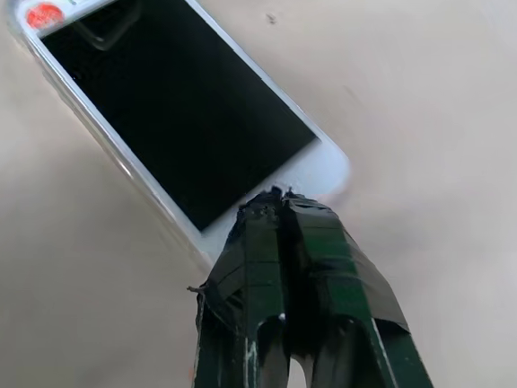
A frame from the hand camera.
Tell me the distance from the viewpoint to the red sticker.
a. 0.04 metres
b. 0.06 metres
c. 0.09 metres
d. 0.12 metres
d. 0.12 metres
